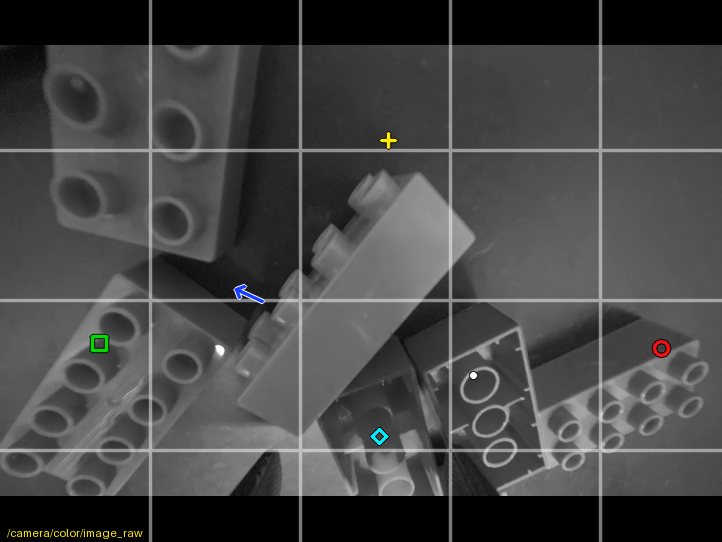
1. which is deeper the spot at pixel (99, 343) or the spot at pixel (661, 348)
The spot at pixel (661, 348).
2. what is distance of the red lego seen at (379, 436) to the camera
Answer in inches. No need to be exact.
Roughly 3 inches.
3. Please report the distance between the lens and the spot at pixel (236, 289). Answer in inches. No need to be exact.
Roughly 3 inches.
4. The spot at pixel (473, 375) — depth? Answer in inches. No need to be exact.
Roughly 3 inches.
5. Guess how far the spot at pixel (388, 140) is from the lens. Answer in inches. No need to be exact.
Roughly 3 inches.
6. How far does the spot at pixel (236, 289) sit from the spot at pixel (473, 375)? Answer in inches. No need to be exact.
Roughly 3 inches.
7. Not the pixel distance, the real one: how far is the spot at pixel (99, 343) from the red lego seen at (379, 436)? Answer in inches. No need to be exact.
Roughly 3 inches.
